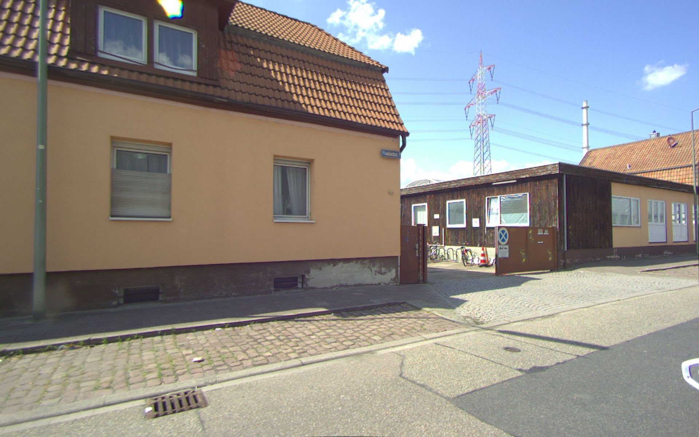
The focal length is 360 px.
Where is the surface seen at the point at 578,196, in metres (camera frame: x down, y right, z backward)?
(-1.04, 9.76, -15.45)

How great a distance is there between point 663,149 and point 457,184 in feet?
90.2

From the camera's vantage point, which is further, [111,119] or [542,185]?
[542,185]

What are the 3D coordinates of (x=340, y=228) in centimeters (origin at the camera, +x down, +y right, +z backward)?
(19, -30, -900)

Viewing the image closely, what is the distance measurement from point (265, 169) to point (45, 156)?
12.5 feet

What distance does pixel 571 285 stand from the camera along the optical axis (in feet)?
32.3

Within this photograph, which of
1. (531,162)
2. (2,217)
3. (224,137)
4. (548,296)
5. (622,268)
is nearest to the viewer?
(2,217)

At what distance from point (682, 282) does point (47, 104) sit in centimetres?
1601

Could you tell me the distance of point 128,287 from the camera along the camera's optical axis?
6.97m

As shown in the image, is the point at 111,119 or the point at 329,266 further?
the point at 329,266

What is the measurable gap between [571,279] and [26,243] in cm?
1313

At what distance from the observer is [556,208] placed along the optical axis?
14.5m

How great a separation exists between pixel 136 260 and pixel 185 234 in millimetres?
956

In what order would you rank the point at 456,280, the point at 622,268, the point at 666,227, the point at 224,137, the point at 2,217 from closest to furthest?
the point at 2,217 < the point at 224,137 < the point at 456,280 < the point at 622,268 < the point at 666,227

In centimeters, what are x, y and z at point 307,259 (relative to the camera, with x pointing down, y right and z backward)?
(89, -107, -859)

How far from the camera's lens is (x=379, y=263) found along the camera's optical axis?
31.7 ft

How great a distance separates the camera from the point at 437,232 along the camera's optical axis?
20.1 meters

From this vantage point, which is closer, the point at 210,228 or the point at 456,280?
the point at 210,228

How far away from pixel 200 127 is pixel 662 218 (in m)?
24.0

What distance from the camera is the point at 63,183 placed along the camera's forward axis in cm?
619

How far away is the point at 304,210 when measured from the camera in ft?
29.1

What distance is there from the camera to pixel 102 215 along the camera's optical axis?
646 cm

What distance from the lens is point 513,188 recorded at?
52.7 ft
